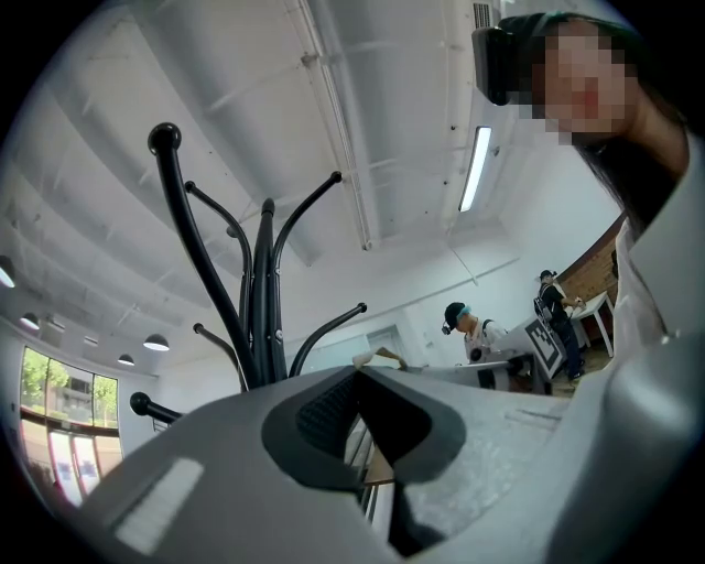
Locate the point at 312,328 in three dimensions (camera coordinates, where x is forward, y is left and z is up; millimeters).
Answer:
(2718, 698, -778)

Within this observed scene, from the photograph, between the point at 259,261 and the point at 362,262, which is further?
the point at 362,262

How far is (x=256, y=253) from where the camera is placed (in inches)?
8.91

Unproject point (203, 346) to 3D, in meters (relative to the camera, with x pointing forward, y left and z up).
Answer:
(2.920, 3.460, -1.465)

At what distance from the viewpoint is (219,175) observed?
4.770ft

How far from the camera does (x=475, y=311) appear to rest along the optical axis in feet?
7.643

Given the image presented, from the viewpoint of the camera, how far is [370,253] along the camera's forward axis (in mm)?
3133

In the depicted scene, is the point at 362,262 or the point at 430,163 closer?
the point at 430,163

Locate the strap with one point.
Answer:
[375, 356]

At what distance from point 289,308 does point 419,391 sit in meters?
3.164

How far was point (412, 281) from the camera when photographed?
272.7 cm

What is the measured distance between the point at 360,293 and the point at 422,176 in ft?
6.838

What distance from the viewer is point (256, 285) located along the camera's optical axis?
19.6 cm

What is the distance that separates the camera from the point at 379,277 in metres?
2.887

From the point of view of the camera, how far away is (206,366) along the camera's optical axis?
278.3 cm

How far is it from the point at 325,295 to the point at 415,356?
2461mm

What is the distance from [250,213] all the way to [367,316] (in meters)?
2.173

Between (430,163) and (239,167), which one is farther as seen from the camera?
(430,163)
